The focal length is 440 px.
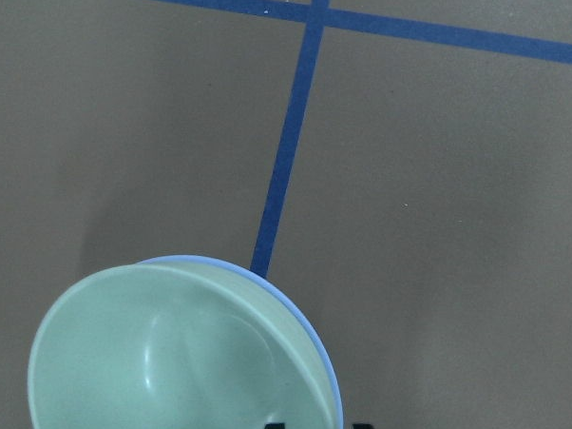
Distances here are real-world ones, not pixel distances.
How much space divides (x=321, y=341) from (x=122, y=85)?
7.27 inches

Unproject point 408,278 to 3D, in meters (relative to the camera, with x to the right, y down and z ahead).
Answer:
(0.064, 0.033, 0.232)

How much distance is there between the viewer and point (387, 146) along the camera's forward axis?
234 millimetres

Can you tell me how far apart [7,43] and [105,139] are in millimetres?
90

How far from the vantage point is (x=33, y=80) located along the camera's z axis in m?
0.26

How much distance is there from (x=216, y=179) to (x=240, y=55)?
0.231ft

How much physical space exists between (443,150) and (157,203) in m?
0.16

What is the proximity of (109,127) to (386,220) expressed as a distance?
0.545ft

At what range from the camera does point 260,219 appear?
9.55 inches

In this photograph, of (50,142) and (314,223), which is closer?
(314,223)

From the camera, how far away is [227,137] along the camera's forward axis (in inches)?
9.67

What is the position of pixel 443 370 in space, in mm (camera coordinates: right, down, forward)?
(81, 80, 229)

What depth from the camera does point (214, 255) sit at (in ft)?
0.81

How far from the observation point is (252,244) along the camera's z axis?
0.24m

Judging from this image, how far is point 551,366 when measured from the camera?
222mm

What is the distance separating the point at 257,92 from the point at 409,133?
8.6 centimetres

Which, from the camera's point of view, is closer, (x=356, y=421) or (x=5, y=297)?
(x=356, y=421)

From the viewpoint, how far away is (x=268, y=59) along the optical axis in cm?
24.3

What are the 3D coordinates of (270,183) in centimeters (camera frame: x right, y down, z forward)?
(-0.9, -1.7, 24.2)

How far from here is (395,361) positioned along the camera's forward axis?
0.23 m

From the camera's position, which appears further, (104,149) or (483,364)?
(104,149)
